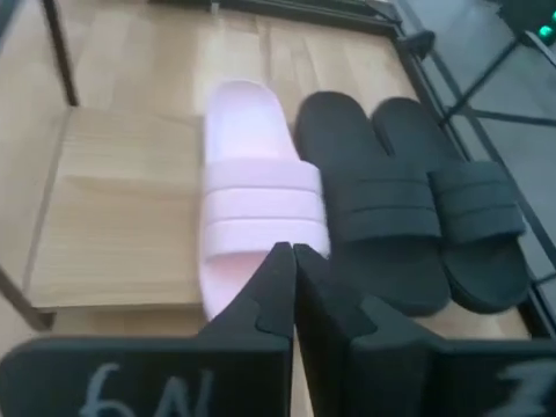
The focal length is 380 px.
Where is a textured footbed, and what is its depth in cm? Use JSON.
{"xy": [489, 277], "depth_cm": 30.1}
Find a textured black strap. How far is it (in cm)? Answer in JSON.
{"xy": [474, 191], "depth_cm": 30.4}
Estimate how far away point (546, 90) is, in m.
2.603
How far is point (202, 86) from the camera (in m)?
0.471
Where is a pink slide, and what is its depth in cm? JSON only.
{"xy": [262, 200], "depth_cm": 26.3}
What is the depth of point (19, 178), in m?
0.343
